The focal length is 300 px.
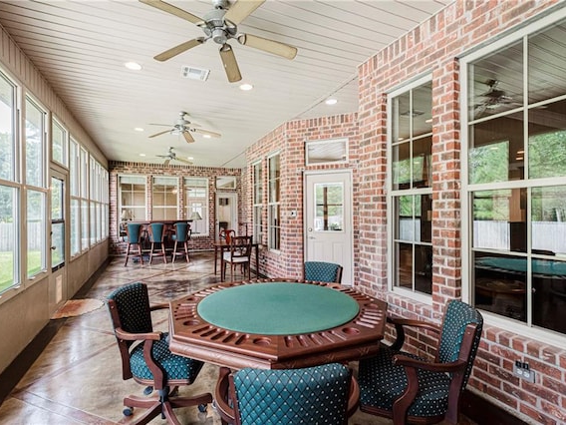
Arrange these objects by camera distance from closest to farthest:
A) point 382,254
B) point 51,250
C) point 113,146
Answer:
point 382,254 → point 51,250 → point 113,146

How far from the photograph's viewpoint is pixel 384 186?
2996 mm

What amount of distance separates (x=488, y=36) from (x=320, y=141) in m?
3.16

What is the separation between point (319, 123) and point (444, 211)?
317 cm

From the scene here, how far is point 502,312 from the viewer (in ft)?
6.90

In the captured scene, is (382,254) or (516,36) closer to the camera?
(516,36)

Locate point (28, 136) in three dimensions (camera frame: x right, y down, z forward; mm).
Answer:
(-2768, -830, 3298)

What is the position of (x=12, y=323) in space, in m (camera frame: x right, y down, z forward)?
(-2.48, 1.02, 2.78)

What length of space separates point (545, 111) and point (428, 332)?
180 cm

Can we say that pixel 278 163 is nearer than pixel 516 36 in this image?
No

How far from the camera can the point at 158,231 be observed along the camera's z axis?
8.03 m

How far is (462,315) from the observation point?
5.33ft

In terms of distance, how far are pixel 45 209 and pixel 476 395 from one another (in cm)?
480

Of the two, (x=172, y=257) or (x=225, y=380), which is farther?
(x=172, y=257)

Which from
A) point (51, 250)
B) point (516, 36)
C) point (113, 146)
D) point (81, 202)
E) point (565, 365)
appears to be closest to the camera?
point (565, 365)

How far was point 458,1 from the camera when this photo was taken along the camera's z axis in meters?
2.22

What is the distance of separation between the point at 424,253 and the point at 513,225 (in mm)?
796

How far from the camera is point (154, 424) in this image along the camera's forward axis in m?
2.02

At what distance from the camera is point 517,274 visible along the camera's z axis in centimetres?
203

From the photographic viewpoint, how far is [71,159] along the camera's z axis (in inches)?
202

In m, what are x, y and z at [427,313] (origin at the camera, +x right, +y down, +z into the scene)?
(1.22, 0.85, 2.46)

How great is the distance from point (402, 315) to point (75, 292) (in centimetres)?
517

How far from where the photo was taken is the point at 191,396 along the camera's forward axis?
2.22m
